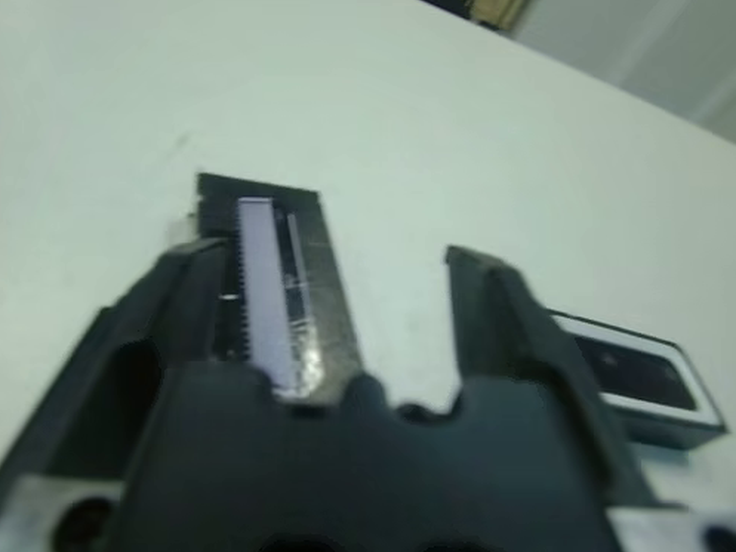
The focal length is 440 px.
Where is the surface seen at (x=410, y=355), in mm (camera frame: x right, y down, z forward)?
(18, 34, 188)

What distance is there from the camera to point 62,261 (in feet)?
0.496

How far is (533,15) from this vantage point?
2.461 m

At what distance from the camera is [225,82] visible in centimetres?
27.4

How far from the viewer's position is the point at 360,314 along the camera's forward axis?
7.52 inches

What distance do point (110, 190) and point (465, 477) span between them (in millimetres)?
190

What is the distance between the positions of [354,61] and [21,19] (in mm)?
233

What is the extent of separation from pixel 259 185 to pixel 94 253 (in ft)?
0.235

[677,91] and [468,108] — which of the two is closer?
[468,108]

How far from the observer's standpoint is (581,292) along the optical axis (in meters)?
0.272

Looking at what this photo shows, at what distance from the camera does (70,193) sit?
0.564 feet

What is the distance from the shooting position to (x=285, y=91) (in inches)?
11.65

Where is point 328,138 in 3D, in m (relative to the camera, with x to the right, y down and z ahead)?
(-0.025, -0.087, 0.277)

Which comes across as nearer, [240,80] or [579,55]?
[240,80]

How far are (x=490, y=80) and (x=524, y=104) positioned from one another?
0.142 feet

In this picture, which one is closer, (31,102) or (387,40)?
(31,102)

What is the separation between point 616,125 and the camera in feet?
1.784
